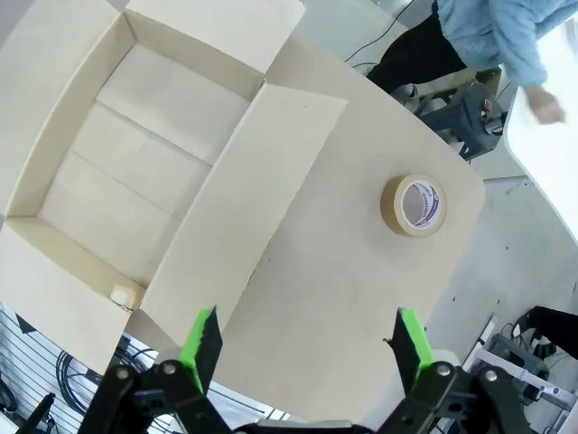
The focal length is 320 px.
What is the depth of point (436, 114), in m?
1.273
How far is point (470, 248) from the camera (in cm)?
165.9
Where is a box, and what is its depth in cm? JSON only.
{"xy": [155, 167], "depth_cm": 47.1}
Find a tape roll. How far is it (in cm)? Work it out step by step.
Position in the image: (414, 207)
Edges: (413, 174), (413, 236)
Apparent span = 236 − 174 = 62 px
Actual span ≈ 10.3 cm
Depth = focal length × actual span ÷ apparent span = 320 × 10.3 ÷ 62 = 53.2 cm
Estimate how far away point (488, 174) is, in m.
1.673
